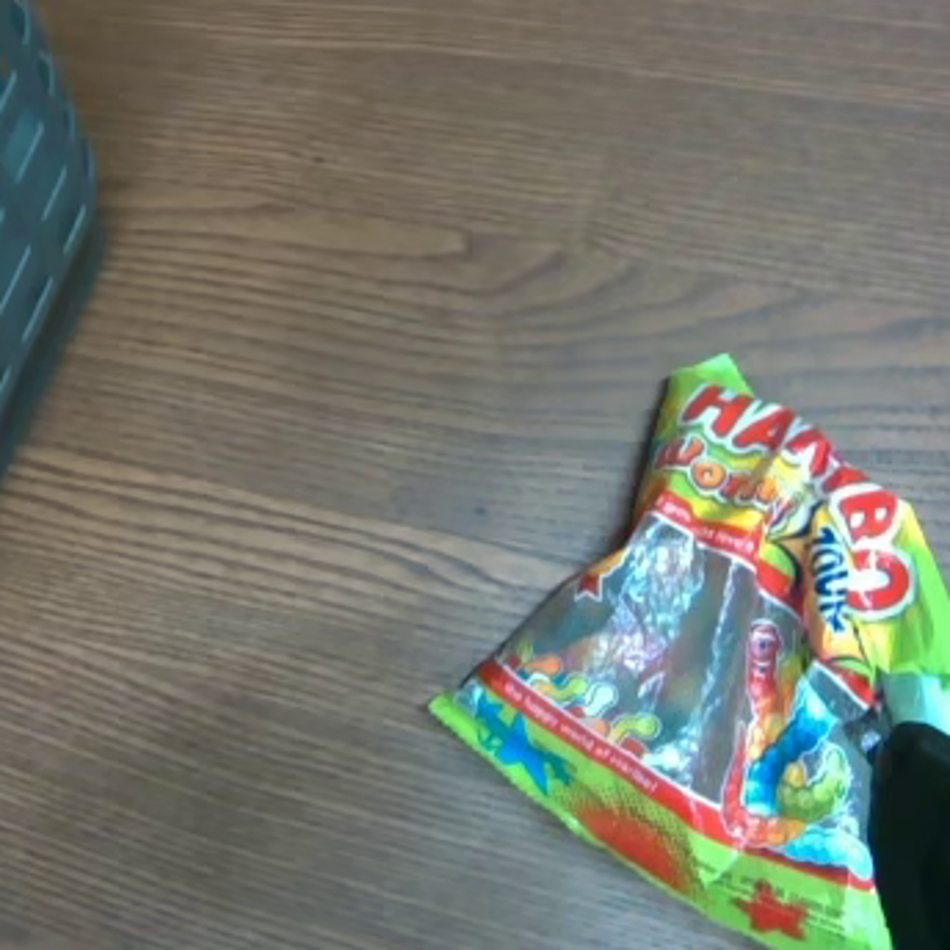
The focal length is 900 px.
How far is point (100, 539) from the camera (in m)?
0.337
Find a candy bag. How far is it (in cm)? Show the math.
Pixel: (669, 705)
Edge pixels: (630, 862), (898, 500)
Apparent span = √((898 − 630)² + (862 − 500)²) = 450 px
Physical span ≈ 13.5 cm
Distance = focal length × physical span ÷ apparent span = 900 × 13.5 ÷ 450 = 27.0 cm
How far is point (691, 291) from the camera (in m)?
0.346
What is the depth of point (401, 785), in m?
0.300
